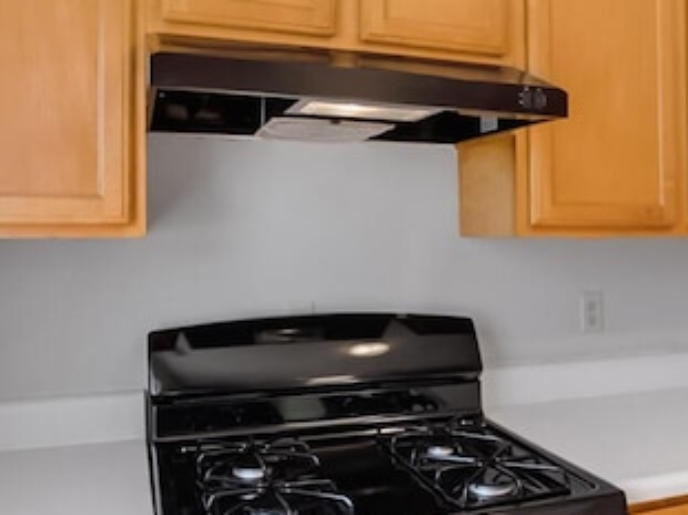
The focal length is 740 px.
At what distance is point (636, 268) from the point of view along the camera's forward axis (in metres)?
2.21

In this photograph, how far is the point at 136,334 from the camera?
1.77 meters

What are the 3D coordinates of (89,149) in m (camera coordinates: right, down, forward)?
(-0.47, -0.20, 1.43)

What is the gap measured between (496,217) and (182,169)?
0.77 meters

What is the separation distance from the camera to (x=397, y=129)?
5.97ft

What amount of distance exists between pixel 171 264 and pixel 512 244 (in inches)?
37.0

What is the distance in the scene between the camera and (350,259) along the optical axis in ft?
6.32

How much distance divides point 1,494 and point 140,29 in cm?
91

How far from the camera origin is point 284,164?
187cm

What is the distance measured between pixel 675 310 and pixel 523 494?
1220mm

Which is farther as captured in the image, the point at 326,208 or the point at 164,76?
the point at 326,208

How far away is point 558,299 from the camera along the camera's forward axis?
83.6 inches

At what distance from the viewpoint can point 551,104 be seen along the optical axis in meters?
1.46

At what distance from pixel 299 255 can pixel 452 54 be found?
626 millimetres

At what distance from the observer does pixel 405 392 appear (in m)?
1.81

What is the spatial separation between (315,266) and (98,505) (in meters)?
0.77

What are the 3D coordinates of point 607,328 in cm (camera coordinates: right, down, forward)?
(80, 21, 218)

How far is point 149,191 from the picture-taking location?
178 centimetres

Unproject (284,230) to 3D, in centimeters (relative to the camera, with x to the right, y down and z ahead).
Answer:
(-15, -7, 187)

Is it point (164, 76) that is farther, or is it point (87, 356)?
point (87, 356)

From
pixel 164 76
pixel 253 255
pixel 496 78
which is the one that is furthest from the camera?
pixel 253 255

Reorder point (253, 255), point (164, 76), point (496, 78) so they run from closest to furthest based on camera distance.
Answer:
1. point (164, 76)
2. point (496, 78)
3. point (253, 255)

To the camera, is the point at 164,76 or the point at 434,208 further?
the point at 434,208
